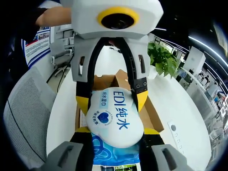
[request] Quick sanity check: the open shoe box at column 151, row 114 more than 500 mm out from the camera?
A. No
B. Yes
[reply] A. No
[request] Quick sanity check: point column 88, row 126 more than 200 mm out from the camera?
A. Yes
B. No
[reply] B. No
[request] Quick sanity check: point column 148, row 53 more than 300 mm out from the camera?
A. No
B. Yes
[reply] B. Yes
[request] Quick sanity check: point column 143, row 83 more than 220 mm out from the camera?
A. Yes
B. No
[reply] B. No
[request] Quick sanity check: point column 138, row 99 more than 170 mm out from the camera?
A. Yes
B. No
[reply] B. No
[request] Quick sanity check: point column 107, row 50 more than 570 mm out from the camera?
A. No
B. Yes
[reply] B. Yes
